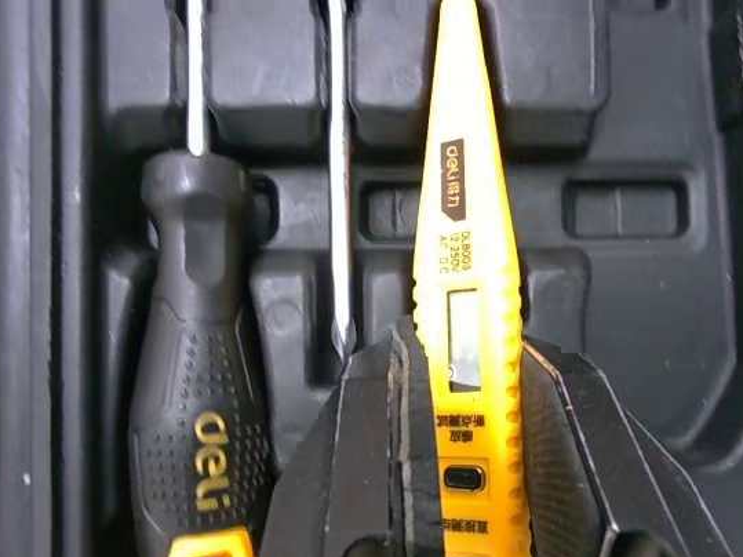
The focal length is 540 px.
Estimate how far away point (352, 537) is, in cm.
5.6
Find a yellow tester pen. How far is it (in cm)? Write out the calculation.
Position in the image: (466, 275)
Edges: (415, 318), (518, 313)
Span in the image = sqrt((518 - 415)^2 + (318 - 313)^2) = 103 px
True span: about 1.8 cm
Distance from the camera = focal length * true span / span in the image = 540 * 1.8 / 103 = 9.4 cm
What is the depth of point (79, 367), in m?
0.098
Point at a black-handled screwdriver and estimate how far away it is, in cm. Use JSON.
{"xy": [197, 421], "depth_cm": 9.8}
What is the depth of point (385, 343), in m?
0.093
